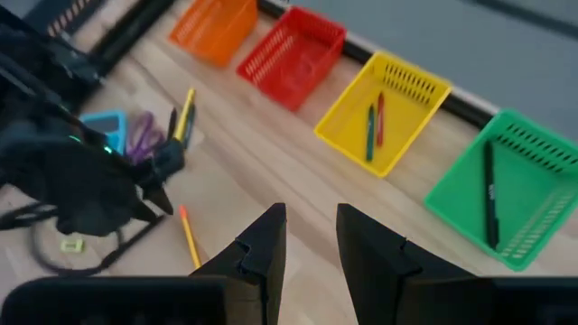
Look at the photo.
Q: Estimate the distance from the camera to the black pen near (489, 195). (Unit: inches) A rough figure will do. Just the number.
A: 14
Q: How should I move, left or right, to get my gripper in line with the black pen near (489, 195)?
A: right
